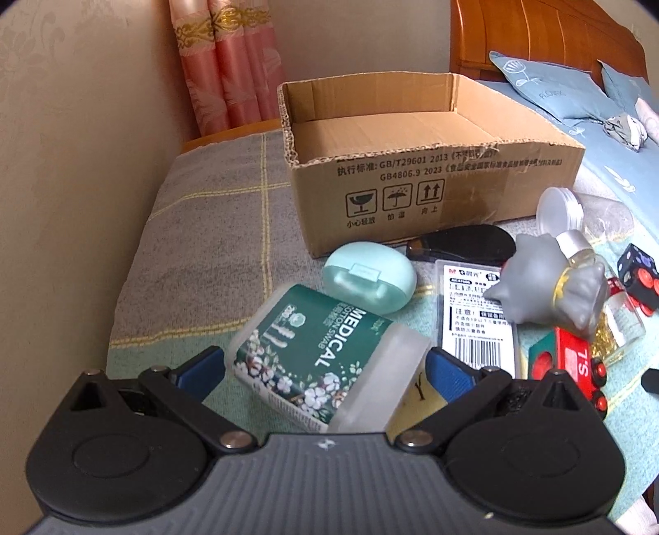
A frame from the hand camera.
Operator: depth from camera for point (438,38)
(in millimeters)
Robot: 939 millimeters
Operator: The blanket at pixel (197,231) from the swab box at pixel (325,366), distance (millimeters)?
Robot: 194 millimeters
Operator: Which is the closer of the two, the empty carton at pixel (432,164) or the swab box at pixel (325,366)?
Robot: the swab box
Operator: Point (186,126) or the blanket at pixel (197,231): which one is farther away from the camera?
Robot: point (186,126)
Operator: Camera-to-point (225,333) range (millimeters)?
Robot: 192 millimeters
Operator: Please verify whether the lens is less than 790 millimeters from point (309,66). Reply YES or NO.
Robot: NO
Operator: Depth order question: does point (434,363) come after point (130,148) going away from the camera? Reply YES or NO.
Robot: NO
